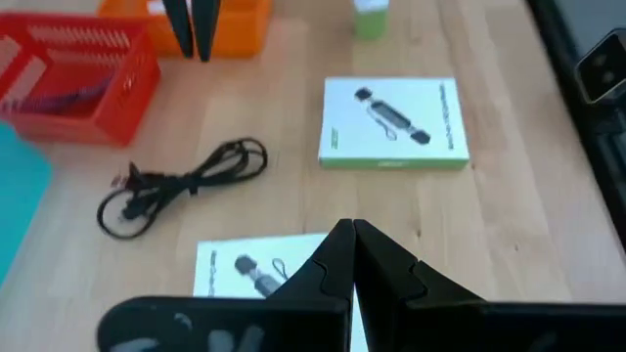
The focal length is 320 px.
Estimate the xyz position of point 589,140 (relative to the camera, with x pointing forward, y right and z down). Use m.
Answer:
(0.264, 0.231, -0.033)

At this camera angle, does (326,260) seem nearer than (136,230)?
Yes

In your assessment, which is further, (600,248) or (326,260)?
(600,248)

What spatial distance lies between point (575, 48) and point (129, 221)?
0.44 metres

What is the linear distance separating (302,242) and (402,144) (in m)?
0.11

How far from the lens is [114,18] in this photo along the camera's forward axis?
0.28 meters

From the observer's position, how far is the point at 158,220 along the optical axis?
0.26 meters

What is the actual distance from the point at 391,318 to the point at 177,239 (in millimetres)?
222

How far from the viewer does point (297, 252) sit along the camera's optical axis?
8.77 inches

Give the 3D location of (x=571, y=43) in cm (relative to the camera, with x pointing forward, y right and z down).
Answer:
(30.7, 25.1, -13.3)

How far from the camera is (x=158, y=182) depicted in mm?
240

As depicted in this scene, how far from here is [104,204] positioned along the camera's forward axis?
26.3cm

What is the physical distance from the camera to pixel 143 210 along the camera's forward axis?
241 millimetres

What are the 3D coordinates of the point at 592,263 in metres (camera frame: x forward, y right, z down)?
(0.225, 0.199, 0.060)

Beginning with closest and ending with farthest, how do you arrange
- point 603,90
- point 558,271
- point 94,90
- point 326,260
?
point 326,260 < point 558,271 < point 603,90 < point 94,90

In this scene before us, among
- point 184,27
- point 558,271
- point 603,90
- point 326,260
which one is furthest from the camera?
point 603,90

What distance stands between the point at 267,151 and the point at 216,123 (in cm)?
5.9

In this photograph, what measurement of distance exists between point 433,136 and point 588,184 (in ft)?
0.42

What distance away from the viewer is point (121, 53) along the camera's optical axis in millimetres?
307

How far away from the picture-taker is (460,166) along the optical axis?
0.26m

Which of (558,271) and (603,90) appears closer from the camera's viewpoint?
(558,271)

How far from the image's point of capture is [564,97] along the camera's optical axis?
0.942ft

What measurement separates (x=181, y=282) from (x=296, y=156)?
0.13m
